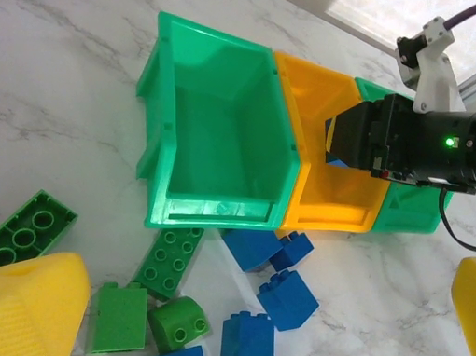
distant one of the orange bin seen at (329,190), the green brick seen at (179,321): The orange bin.
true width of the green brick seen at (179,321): 3.9 cm.
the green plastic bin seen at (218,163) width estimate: 13.1 cm.
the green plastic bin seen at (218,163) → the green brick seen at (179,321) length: 15.8 cm.
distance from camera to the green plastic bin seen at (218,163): 36.9 cm.
